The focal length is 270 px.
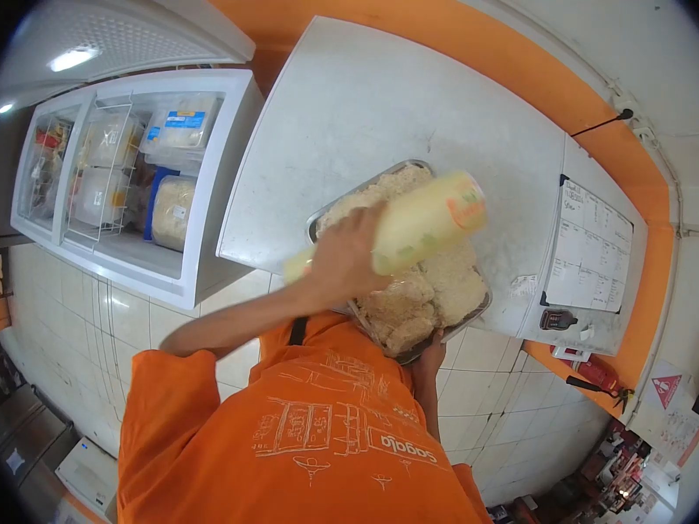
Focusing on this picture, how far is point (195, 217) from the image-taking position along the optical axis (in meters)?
0.587

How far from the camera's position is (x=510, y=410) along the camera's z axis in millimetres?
1754

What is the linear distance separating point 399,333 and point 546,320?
1.607 ft

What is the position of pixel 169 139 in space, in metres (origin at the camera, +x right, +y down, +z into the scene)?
(-0.510, -0.343, 0.569)

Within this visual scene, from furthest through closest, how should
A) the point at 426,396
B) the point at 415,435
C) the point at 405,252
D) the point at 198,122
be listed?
the point at 198,122 > the point at 426,396 > the point at 405,252 > the point at 415,435

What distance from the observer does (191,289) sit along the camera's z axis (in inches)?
23.48

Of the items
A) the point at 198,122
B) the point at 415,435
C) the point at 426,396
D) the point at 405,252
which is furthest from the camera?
the point at 198,122

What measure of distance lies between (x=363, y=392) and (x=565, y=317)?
0.742m

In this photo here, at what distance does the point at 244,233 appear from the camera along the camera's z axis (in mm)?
548

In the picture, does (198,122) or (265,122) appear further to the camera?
(198,122)

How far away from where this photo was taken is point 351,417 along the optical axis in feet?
0.817

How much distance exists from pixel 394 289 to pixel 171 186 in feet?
3.032

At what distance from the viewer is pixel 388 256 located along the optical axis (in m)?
0.361

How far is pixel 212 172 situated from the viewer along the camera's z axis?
22.33 inches

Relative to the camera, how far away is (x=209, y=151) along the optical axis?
0.574 meters

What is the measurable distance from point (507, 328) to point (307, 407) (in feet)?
2.022

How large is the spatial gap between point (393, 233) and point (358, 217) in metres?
0.052

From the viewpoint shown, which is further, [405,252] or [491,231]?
[491,231]

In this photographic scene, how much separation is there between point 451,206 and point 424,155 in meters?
0.273

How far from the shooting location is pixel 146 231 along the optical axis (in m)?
0.923

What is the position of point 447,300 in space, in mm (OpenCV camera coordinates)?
(201, 79, 524)

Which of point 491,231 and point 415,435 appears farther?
point 491,231

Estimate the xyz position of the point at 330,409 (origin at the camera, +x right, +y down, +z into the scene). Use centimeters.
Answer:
(-2.2, 15.6, 25.3)
